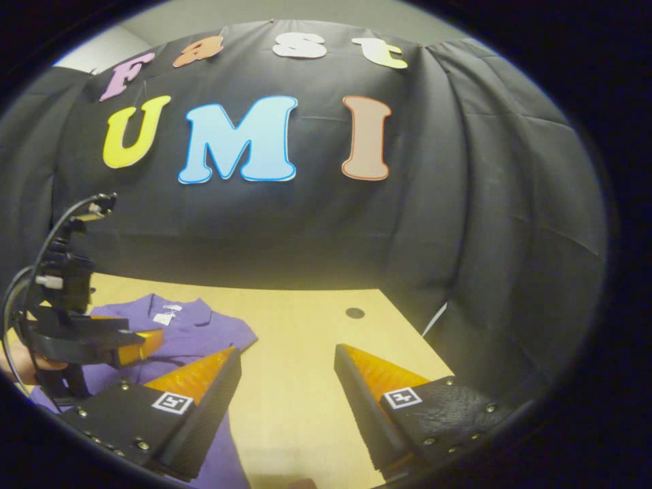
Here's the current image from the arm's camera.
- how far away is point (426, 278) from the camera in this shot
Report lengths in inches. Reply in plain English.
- From the lens, point (426, 278) is about 25.1 in away.
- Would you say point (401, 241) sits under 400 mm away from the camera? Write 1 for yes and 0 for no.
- 0
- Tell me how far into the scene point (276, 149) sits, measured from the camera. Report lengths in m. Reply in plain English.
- Point (276, 149) lies at roughly 0.490 m from the camera.
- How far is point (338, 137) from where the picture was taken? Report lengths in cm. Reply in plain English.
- Seen from the camera, point (338, 137) lies at a depth of 51.7 cm.
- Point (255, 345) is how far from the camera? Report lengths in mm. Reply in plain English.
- The z-distance from the camera to point (255, 345) is 353 mm.
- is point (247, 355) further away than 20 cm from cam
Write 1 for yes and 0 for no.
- 1
